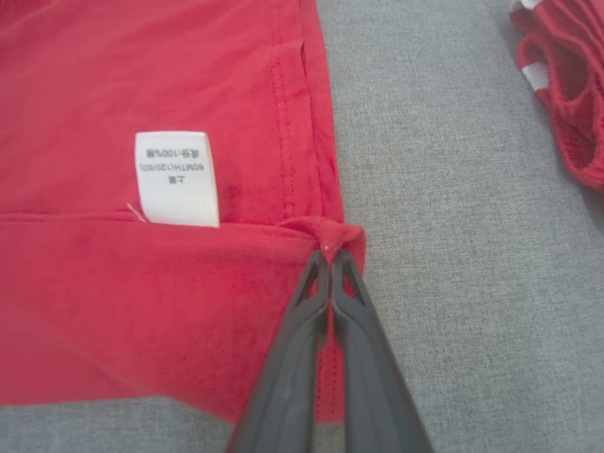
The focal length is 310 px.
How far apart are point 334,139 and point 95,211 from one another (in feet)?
0.358

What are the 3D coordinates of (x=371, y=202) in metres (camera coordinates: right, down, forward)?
(0.031, -0.011, 0.136)

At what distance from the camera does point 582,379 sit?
0.104m

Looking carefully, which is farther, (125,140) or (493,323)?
(125,140)

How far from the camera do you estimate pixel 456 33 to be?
7.06 inches

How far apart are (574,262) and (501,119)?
0.079 metres

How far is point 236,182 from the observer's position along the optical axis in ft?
0.470

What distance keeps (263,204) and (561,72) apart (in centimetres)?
15.9

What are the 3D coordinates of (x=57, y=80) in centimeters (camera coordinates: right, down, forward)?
(-12.4, -7.4, 17.3)

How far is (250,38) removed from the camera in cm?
17.9

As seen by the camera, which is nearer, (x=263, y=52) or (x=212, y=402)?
(x=212, y=402)

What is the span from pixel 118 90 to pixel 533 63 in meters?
0.219

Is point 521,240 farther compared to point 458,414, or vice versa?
point 521,240

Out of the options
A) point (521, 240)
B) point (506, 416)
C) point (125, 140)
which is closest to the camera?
point (506, 416)

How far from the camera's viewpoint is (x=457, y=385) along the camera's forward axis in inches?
4.23

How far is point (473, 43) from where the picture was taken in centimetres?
17.5

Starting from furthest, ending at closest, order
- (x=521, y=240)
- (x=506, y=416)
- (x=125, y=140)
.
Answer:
(x=125, y=140) → (x=521, y=240) → (x=506, y=416)

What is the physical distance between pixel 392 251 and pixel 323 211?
3.4 cm

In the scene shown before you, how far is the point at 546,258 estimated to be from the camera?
0.399ft

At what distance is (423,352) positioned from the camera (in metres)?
0.112

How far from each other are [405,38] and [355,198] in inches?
4.34

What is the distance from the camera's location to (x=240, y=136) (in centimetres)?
15.3

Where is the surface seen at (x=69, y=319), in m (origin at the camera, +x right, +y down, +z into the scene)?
(-0.091, 0.037, 0.127)
